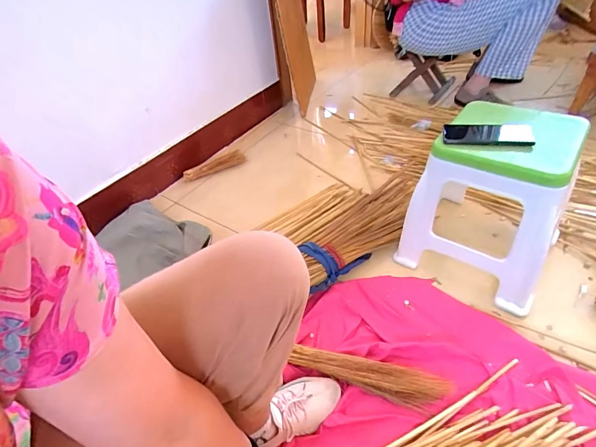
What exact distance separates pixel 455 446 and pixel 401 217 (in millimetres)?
541

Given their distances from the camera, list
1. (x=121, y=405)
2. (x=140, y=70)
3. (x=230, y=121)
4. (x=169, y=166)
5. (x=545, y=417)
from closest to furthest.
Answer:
1. (x=121, y=405)
2. (x=545, y=417)
3. (x=140, y=70)
4. (x=169, y=166)
5. (x=230, y=121)

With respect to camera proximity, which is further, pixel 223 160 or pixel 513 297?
pixel 223 160

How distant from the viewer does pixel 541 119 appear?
2.389 ft

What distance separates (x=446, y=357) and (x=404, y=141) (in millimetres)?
884

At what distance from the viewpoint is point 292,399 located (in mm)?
621

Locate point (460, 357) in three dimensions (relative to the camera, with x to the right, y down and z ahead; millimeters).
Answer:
(327, 269, 705)

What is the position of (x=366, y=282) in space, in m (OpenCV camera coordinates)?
(0.171, 0.149, 0.885)

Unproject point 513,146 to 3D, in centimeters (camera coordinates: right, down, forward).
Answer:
(41.8, -14.9, 68.2)

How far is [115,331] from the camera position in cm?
22.4

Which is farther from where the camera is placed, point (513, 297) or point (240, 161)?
point (240, 161)

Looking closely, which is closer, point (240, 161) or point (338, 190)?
point (338, 190)

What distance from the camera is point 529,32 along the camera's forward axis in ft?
4.135

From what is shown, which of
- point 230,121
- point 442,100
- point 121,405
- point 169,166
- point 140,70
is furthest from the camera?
point 442,100

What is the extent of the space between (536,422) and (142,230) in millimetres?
1020

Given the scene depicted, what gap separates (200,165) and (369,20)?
1.482 m

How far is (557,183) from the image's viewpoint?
0.604m

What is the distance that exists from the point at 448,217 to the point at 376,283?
0.330 meters

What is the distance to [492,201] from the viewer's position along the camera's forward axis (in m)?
1.040

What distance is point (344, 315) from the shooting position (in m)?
0.813

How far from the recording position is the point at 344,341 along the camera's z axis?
0.764 metres

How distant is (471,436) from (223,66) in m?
1.277

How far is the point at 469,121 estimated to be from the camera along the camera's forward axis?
747 millimetres
